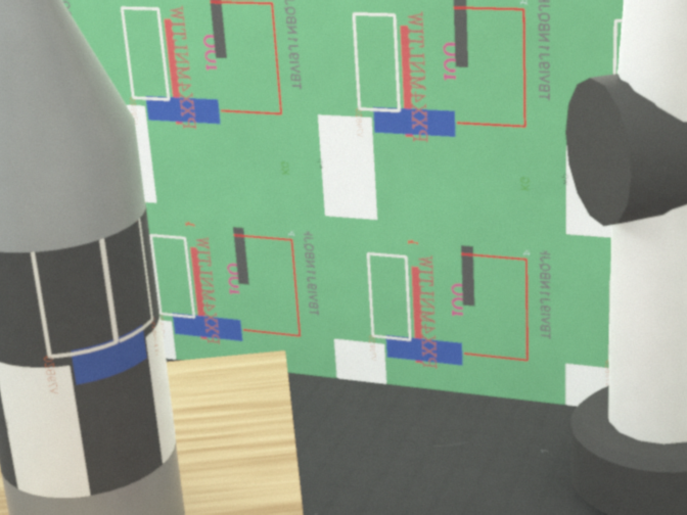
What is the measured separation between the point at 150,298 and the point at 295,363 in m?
0.49

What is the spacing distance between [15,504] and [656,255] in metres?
0.29

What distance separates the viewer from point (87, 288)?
0.54 meters

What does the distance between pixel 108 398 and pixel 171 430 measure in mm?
47

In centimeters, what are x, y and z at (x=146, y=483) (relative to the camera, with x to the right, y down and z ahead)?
(-8.3, 9.5, 58.0)

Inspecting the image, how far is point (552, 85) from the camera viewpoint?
0.89 m

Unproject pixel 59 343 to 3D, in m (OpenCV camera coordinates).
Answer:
(-0.111, 0.034, 0.540)

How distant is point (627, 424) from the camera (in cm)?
59.2

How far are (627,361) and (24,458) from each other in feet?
0.83

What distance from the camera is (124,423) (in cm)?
56.3

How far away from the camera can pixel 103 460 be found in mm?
564

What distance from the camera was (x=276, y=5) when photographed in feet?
3.08

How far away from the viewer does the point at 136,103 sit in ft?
3.30

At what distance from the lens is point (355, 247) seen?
0.99 meters

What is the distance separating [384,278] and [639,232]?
17.68 inches

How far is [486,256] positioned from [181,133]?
0.787ft

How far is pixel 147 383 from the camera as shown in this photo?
22.40 inches

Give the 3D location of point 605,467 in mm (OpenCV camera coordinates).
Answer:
(112, 90, 587)
